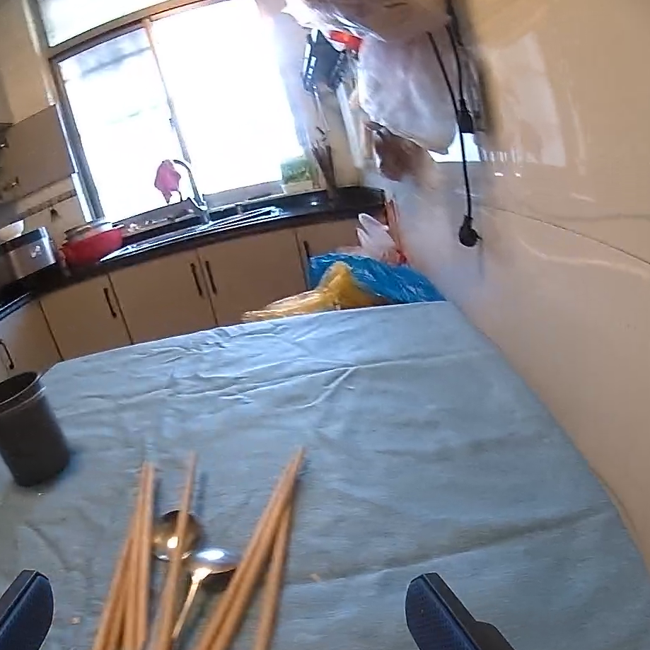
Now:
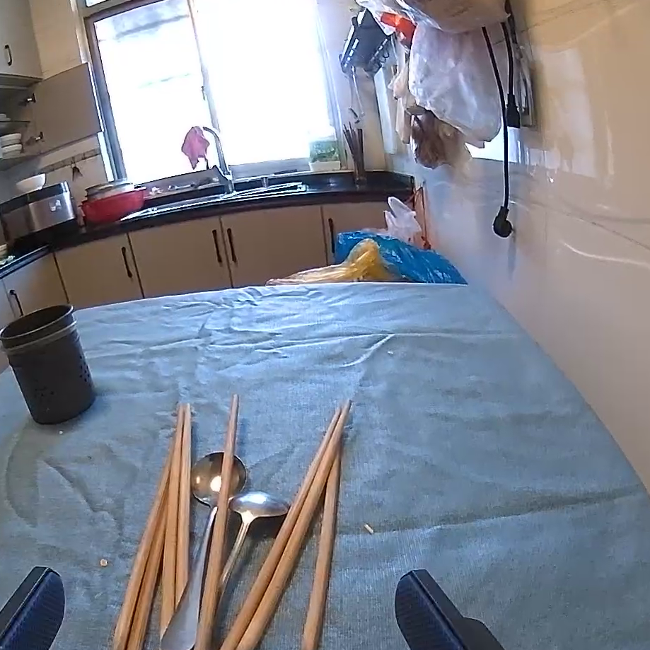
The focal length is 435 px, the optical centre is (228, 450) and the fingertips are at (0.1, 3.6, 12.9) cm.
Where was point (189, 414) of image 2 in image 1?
[152, 471]
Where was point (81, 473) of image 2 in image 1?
[56, 534]
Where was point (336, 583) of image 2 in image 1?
[280, 634]
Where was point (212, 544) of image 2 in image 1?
[166, 601]
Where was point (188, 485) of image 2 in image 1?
[148, 544]
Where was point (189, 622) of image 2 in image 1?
out of view
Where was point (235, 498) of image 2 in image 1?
[190, 555]
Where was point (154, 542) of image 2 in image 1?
[118, 599]
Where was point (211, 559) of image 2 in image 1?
[165, 616]
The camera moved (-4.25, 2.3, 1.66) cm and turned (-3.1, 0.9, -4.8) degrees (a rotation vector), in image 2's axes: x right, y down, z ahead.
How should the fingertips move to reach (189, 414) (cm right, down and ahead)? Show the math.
In image 1: (152, 471)
Lens distortion: small
With the camera's turn undone = (152, 471) rotated by (3.1, -0.9, 4.8) degrees = (144, 441)
Shift in x = 144 − 189 = -45 px
Pixels from centre = 144 − 228 = -84 px
Depth = (focal length × move right − pixels from centre × move ahead) / shift = (435 × (-4.25) − (-84) × 1.66) / (-45) = (-1848.75 − (-139.44)) / (-45) = -1709.31 / (-45) = 38.0 cm
Right of the camera = (x − centre x) × depth / focal length = (189 − 228) × 38.0 / 435 = -3.4 cm
Down from the camera = (y − centre y) × depth / focal length = (414 − 450) × 38.0 / 435 = -3.1 cm
From the fingertips = (right, down, depth) − fingertips = (-3.4, -3.1, 38.0) − (0.1, 3.6, 12.9) = (-3.5, -6.7, 25.1) cm
Between the fingers? no
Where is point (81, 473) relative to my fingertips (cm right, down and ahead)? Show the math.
In image 1: (56, 534)
Lens distortion: too large to triangulate
Depth by eye ≈ 34.7 cm
Right of the camera ≈ -12.2 cm
Down from the camera ≈ 1.9 cm
From the fingertips = (right, down, depth) − fingertips = (-12.2, 1.9, 34.7) − (0.1, 3.6, 12.9) = (-12.3, -1.7, 21.8) cm
Between the fingers? no
